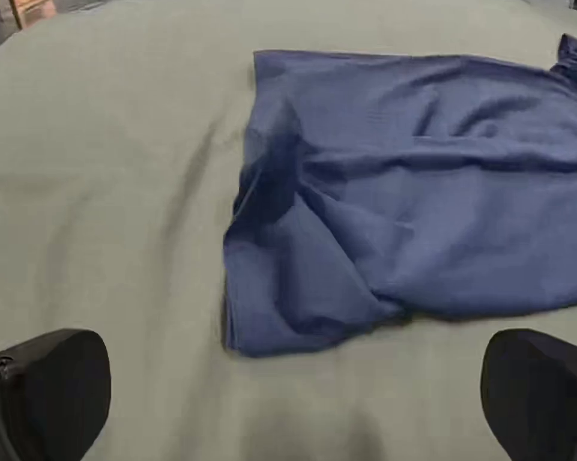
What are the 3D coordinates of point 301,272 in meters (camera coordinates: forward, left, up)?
(0.186, -0.007, -0.023)

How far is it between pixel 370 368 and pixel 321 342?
0.027 metres

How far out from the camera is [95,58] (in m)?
0.439

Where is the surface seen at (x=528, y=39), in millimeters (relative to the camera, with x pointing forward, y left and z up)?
(451, -445, 328)

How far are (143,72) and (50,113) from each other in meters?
0.130

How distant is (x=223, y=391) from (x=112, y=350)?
0.208ft

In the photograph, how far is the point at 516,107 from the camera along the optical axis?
0.925 ft

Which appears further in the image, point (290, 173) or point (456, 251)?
point (290, 173)

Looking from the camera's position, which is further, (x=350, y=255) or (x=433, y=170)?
(x=433, y=170)

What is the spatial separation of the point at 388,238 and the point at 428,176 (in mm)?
69

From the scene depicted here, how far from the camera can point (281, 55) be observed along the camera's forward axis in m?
0.338

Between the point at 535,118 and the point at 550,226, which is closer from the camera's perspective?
the point at 550,226

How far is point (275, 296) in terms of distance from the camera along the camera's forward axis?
0.589 ft

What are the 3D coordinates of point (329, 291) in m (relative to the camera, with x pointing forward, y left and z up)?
(0.177, -0.021, -0.032)

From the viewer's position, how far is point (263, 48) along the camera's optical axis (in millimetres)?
405

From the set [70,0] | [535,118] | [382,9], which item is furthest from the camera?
[70,0]

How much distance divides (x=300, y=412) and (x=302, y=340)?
0.036 m

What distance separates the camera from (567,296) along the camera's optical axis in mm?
161

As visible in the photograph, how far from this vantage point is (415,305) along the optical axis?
0.563 feet

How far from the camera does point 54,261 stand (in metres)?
0.197

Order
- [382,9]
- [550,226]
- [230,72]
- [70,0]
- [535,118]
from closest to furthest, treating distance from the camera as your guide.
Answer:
1. [550,226]
2. [535,118]
3. [230,72]
4. [382,9]
5. [70,0]

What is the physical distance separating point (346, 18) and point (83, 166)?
1.526ft

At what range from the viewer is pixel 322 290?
0.584 ft
